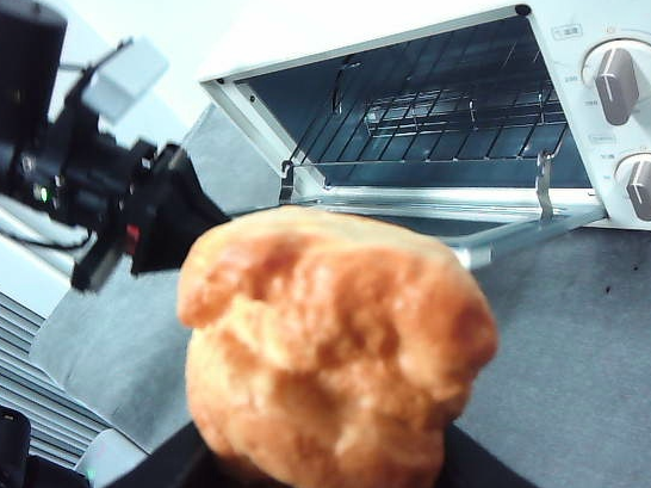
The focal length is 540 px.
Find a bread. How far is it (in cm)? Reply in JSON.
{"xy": [330, 351], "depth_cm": 7.6}
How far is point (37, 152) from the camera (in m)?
0.325
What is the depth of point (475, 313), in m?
0.078
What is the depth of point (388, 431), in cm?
7.6
